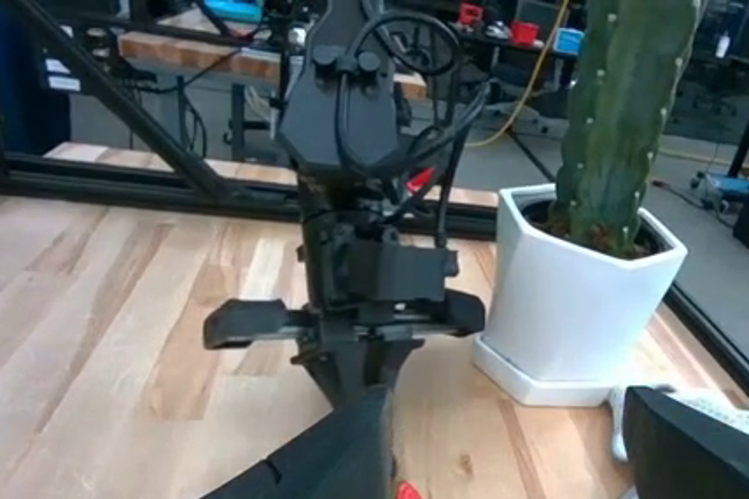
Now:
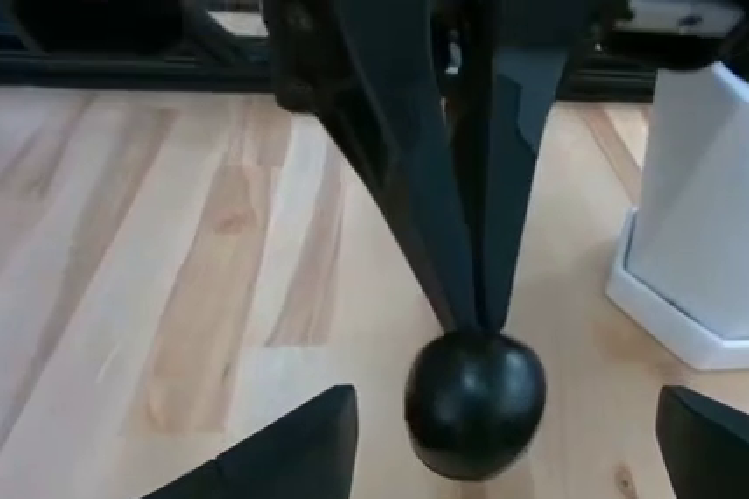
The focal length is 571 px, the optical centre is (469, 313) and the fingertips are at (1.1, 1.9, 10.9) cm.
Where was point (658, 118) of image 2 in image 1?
[497, 246]
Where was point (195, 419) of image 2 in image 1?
[184, 412]
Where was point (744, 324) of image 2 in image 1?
[550, 372]
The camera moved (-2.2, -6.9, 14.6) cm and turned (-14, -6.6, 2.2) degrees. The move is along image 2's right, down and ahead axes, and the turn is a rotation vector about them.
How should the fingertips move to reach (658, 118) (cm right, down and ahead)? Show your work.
Same point in image 1: (497, 246)
Lens distortion: small
Corrected for the turn = (497, 246) rotated by (14, 6.6, -2.2) degrees = (562, 93)
Parallax in x = 562 - 658 = -96 px
Pixels from centre = 562 - 469 = 93 px
Depth = (focal length * move right - pixels from centre * move ahead) / parallax = (571 * (-2.2) - 93 * 14.6) / (-96) = (-1256.2 - 1357.8) / (-96) = -2614 / (-96) = 27.2 cm
Right of the camera = (x - centre x) * depth / focal length = (658 - 469) * 27.2 / 571 = 9.0 cm
Down from the camera = (y - centre y) * depth / focal length = (118 - 313) * 27.2 / 571 = -9.3 cm
Offset = (right, down, depth) - fingertips = (9.0, -9.3, 27.2) - (1.1, 1.9, 10.9) = (7.9, -11.2, 16.3) cm
Between the fingers? no
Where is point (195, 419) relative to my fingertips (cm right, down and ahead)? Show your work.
Same point in image 1: (184, 412)
Lens distortion: small
Corrected for the turn = (184, 412) rotated by (14, 6.6, -2.2) degrees = (267, 279)
Parallax in y = 279 - 419 = -140 px
Pixels from centre = 279 - 313 = -34 px
Depth = (focal length * move down - pixels from centre * move ahead) / parallax = (571 * (-6.9) - (-34) * 14.6) / (-140) = (-3939.9 - (-496.4)) / (-140) = -3443.5 / (-140) = 24.6 cm
Right of the camera = (x - centre x) * depth / focal length = (195 - 469) * 24.6 / 571 = -11.8 cm
Down from the camera = (y - centre y) * depth / focal length = (419 - 313) * 24.6 / 571 = 4.6 cm
Offset = (right, down, depth) - fingertips = (-11.8, 4.6, 24.6) - (1.1, 1.9, 10.9) = (-12.9, 2.7, 13.7) cm
Between the fingers? no
